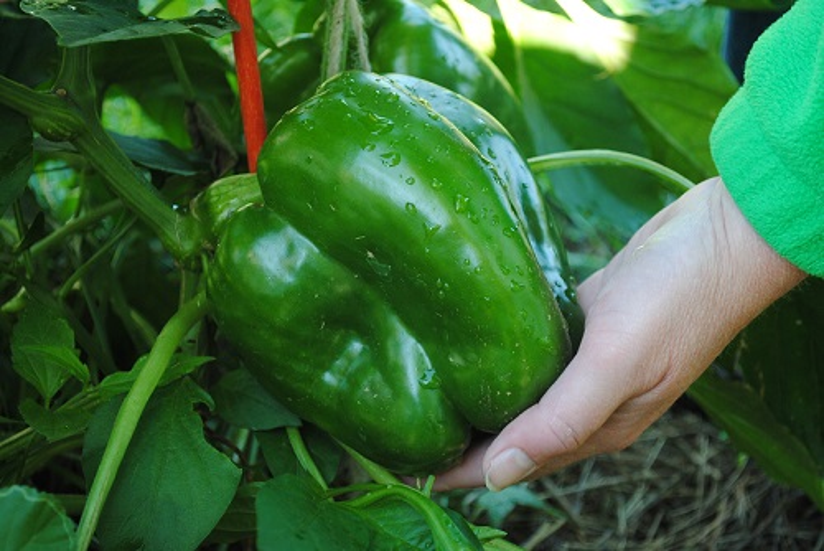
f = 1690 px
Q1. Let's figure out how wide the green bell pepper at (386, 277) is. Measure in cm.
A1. 9.2

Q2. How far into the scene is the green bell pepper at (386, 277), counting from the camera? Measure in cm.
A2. 49.3

